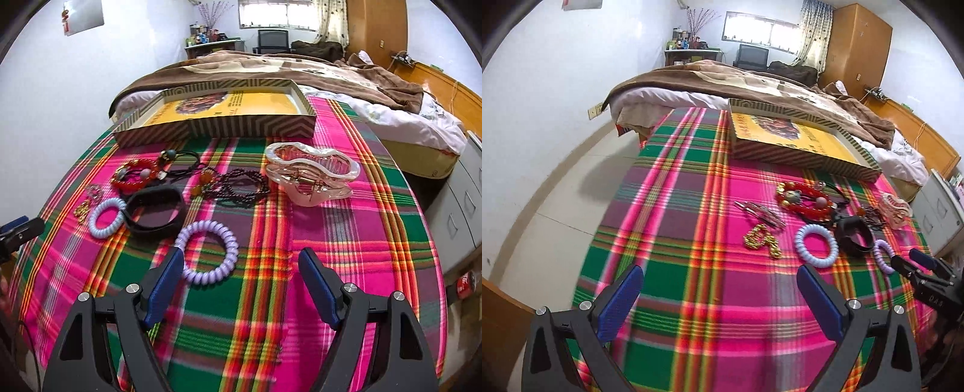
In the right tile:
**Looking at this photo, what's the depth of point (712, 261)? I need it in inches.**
about 6.3 in

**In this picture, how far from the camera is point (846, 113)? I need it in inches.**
about 45.5 in

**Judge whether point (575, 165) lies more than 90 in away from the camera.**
no

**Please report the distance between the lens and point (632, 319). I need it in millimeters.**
about 114 mm

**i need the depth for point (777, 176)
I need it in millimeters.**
about 255 mm

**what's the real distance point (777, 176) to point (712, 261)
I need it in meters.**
about 0.161 m

